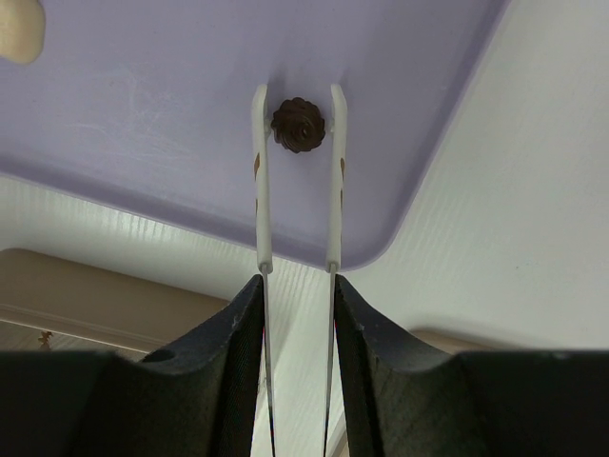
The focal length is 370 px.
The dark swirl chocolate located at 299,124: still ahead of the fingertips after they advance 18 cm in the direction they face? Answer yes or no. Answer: No.
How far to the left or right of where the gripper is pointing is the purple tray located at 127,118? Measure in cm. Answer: 9.4 cm left.
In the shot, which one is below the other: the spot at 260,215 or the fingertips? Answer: The fingertips.
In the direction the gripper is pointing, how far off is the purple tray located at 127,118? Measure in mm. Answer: 99 mm.
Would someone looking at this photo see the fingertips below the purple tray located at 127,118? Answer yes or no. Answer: Yes.
